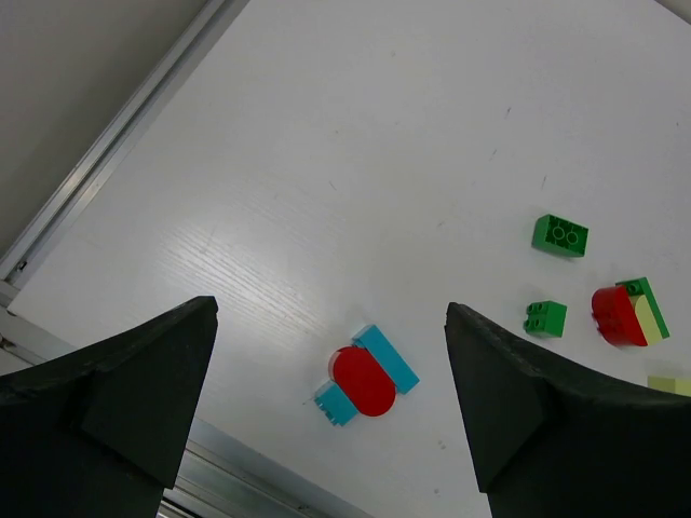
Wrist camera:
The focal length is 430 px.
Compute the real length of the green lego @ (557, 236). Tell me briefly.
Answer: The length of the green lego @ (557, 236) is about 5 centimetres.
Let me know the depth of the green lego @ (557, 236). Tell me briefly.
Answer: The distance from the camera to the green lego @ (557, 236) is 43 centimetres.
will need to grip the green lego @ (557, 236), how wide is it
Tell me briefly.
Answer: The green lego @ (557, 236) measures 4 centimetres across.
